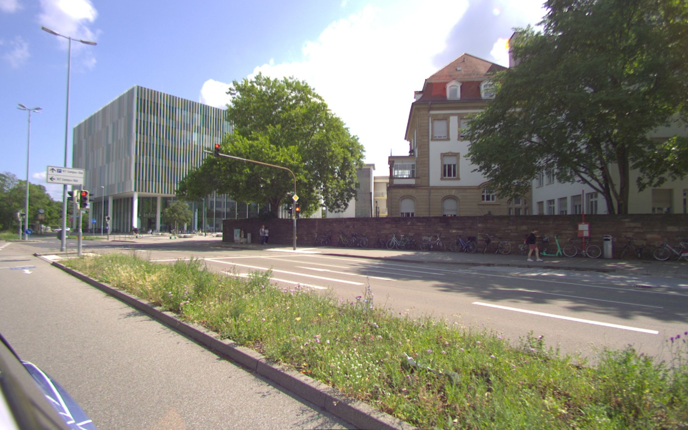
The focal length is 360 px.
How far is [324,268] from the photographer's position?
13.7 meters

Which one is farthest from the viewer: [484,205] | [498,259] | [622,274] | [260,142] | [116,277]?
[484,205]

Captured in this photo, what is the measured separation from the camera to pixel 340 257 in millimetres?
21359

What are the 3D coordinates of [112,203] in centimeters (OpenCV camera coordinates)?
(-4940, -216, 7813)

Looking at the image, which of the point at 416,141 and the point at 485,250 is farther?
the point at 416,141

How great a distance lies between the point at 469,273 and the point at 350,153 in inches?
859

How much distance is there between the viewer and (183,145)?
75.3 m

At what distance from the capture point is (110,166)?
76047mm

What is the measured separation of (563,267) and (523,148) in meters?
6.13

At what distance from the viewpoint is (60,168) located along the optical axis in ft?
66.5

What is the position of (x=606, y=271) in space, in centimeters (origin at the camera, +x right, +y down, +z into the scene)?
(1090, 230, 1456)

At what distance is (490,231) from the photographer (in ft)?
71.3

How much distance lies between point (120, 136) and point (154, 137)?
809 cm

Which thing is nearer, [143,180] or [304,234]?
[304,234]

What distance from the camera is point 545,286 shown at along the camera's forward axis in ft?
34.0

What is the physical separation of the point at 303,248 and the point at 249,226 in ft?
29.3

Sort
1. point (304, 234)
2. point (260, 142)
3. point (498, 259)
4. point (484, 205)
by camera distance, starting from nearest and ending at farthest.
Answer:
point (498, 259), point (260, 142), point (304, 234), point (484, 205)

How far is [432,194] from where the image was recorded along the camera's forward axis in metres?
39.6

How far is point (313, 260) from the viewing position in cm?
1832

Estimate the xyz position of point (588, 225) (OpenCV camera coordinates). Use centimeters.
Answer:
(1304, 58, 1868)

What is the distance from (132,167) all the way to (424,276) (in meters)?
70.8

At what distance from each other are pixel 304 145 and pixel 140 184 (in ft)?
169

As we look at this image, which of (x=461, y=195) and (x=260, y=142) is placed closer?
(x=260, y=142)
